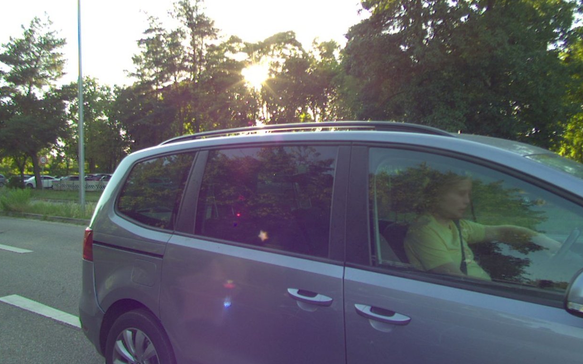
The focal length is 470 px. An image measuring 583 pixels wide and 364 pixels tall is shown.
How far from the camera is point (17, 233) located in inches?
433

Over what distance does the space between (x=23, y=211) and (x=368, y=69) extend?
14.7m

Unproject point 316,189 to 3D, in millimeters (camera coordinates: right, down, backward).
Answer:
(110, 31, -2175)

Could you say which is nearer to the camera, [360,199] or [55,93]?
[360,199]

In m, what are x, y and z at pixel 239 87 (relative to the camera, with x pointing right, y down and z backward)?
(-5.23, -9.08, -46.34)

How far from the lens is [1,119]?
38.9m

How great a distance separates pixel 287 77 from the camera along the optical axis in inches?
1781

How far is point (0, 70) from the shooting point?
1498 inches

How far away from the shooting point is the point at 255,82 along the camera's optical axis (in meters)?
46.3

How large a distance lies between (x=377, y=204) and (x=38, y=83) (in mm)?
42255

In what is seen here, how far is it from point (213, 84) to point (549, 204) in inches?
1872

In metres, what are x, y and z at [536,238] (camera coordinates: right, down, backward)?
(1.35, 0.31, -2.81)

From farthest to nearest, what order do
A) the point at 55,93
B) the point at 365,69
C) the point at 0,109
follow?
the point at 55,93
the point at 0,109
the point at 365,69

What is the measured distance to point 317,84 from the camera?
47.9 meters

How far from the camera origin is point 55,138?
38.3 meters

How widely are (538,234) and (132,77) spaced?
57499 mm

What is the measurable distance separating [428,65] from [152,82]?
125 ft

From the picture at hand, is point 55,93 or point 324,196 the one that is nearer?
point 324,196

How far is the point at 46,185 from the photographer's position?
4795 cm

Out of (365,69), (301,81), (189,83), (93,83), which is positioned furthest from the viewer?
(93,83)

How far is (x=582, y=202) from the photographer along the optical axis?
5.45ft

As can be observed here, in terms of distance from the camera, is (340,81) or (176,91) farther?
(176,91)

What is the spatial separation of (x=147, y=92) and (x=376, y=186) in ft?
176
